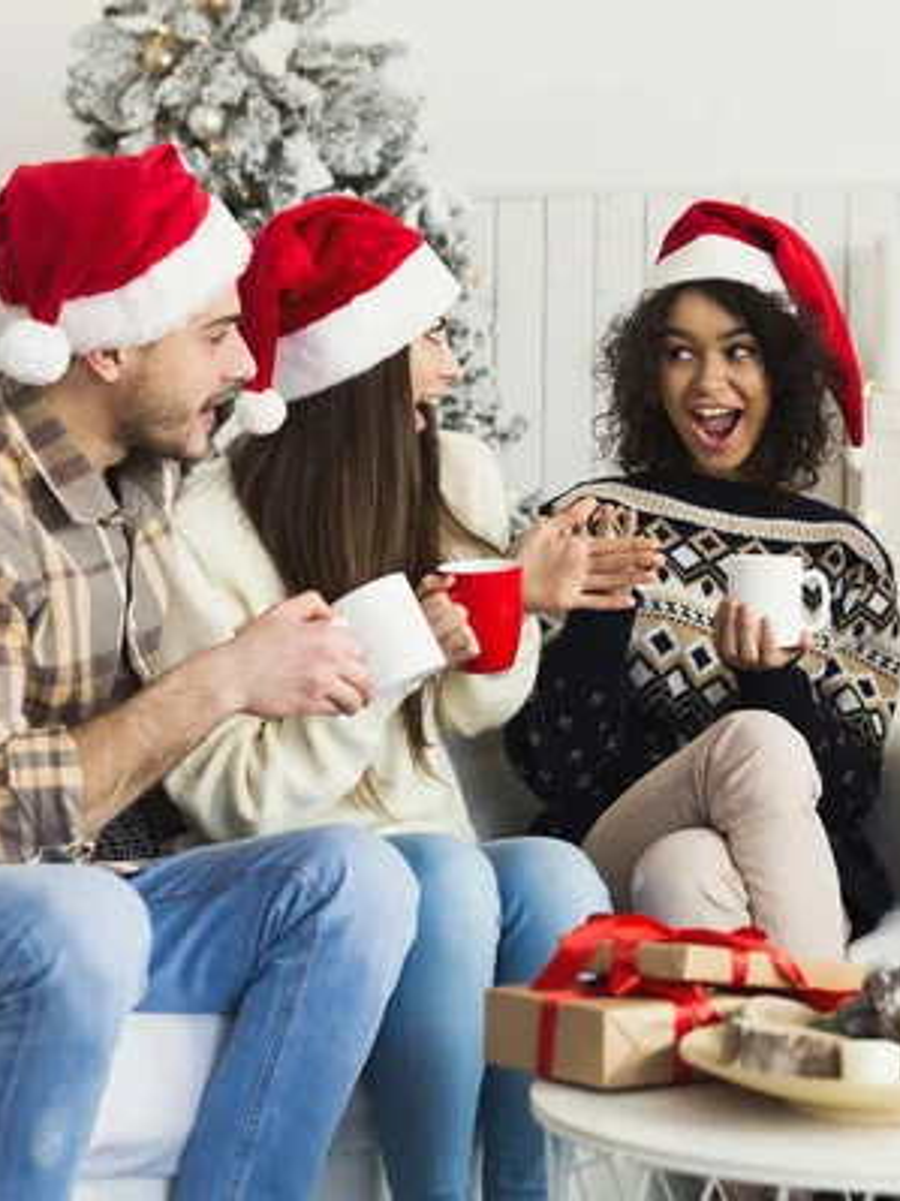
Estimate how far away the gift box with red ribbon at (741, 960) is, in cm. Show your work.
Edges: (598, 948), (865, 974)
Real size ≈ 20.0 cm
Size in pixels = √((865 - 598)² + (974 - 948)²) = 268 px
Focal length ≈ 2510 px
Depth = focal length × real size / size in pixels = 2510 × 20.0 / 268 = 187.3 cm
